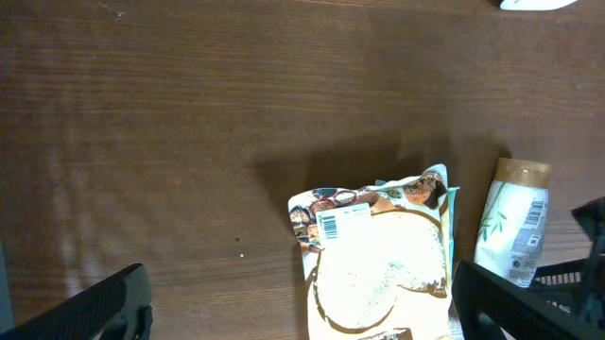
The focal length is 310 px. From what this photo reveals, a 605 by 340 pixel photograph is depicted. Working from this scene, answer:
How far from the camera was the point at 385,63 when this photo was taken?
0.32 m

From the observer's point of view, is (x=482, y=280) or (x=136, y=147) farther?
(x=136, y=147)

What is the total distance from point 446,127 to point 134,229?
1.091 ft

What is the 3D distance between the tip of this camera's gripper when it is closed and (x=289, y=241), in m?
0.22

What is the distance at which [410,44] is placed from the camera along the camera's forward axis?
31.8 cm

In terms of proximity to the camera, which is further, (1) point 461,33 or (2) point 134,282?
(1) point 461,33

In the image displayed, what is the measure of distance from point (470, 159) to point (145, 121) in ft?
1.11

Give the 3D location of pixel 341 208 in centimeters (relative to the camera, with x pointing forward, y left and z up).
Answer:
(27.6, -3.5, -3.2)

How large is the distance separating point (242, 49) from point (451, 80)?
22.2cm

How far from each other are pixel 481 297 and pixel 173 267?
27.8cm

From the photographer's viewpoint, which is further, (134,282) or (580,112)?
(580,112)

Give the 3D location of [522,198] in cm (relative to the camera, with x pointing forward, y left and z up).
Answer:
(30.8, -22.3, -2.7)

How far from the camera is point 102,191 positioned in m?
0.28

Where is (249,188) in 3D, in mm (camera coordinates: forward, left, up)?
(299, 52, -16)

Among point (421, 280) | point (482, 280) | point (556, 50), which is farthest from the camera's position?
point (556, 50)

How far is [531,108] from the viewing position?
351mm

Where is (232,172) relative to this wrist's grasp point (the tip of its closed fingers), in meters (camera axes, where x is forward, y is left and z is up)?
(0.200, 0.066, 0.034)

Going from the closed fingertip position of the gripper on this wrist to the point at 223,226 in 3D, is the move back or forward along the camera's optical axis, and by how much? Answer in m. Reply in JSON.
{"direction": "forward", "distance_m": 0.202}

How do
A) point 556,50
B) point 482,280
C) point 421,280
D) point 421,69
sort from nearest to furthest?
point 482,280
point 421,280
point 421,69
point 556,50

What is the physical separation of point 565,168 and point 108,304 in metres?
0.47

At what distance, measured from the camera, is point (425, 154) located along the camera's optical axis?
331 millimetres

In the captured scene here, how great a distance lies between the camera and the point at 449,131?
13.14 inches

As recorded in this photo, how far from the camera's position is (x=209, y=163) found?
0.954ft

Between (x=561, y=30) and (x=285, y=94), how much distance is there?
0.33m

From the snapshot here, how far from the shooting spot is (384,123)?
319mm

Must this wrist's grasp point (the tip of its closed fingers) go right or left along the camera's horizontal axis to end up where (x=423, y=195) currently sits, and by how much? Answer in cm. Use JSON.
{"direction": "right", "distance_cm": 11.1}

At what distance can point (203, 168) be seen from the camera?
29.0 centimetres
